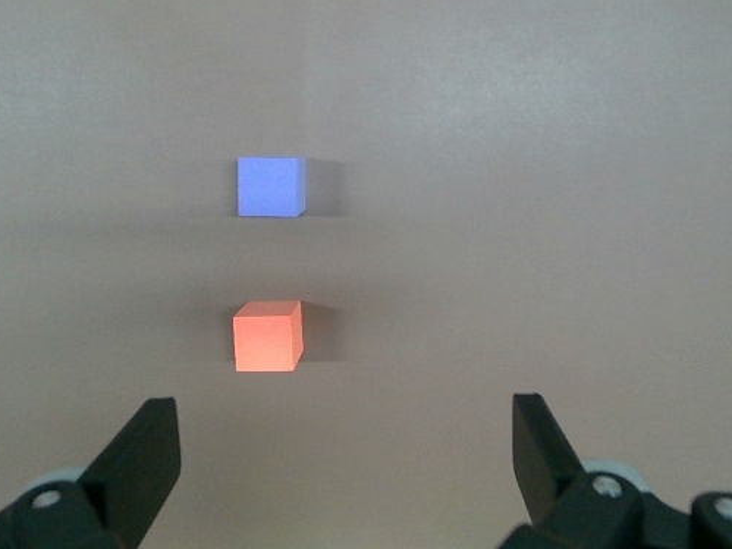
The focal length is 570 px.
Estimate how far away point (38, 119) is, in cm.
64.9
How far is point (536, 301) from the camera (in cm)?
64.7
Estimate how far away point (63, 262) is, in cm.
66.7
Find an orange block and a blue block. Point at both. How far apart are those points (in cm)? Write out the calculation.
Orange block: pixel (267, 328), depth ≈ 59.7 cm
Blue block: pixel (270, 182), depth ≈ 58.1 cm
Difference in the image plane ≈ 15.2 cm
Depth difference = 59.7 − 58.1 = 1.6 cm
Total distance = √(difference in the image plane² + depth difference²) = √(15.2² + 1.6²) = 15.3 cm
